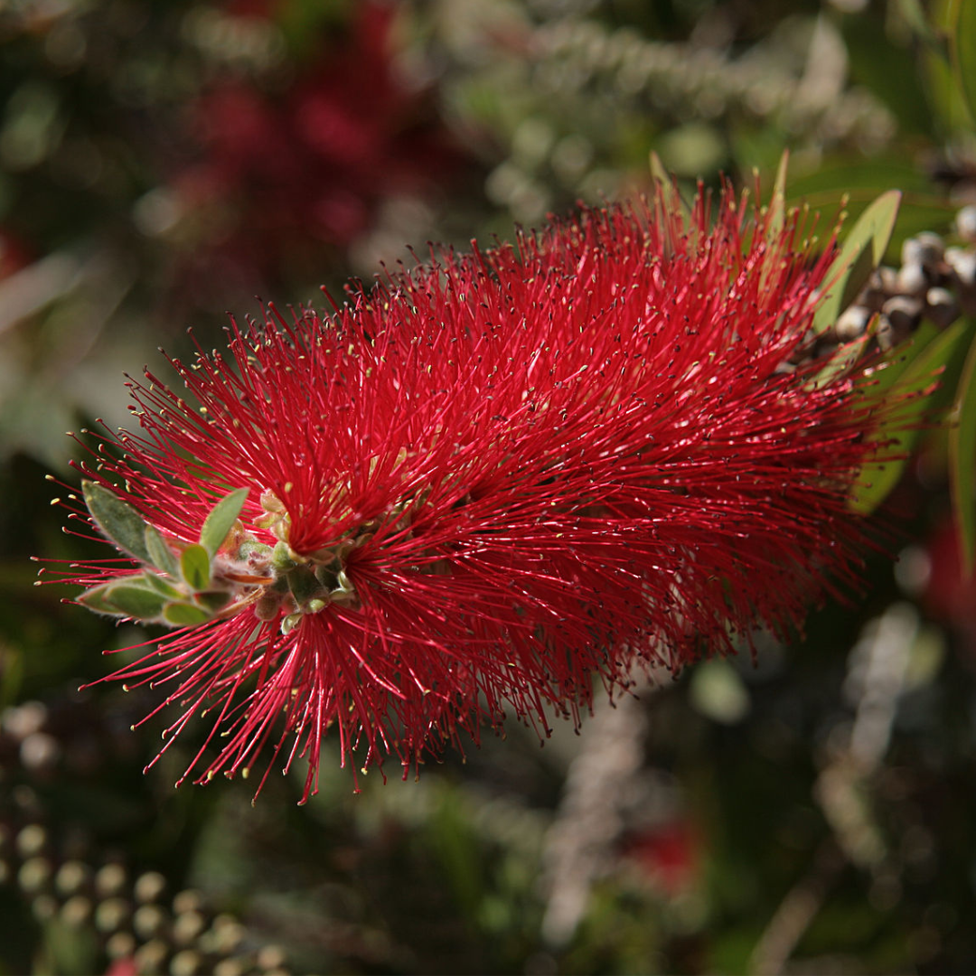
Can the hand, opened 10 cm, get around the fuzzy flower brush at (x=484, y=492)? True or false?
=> True.
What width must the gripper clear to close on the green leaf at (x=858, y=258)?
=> 0.5 cm.
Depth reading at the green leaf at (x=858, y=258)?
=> 19.0 cm.
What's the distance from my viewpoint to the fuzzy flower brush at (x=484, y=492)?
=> 18.0 cm.
